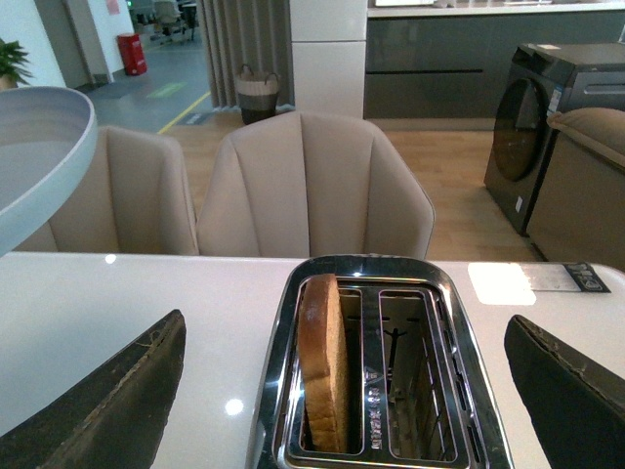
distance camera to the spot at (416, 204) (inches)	32.2
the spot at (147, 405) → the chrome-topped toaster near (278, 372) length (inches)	7.7
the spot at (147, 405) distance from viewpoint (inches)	3.1
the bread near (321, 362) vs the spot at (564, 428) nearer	spot at (564, 428)
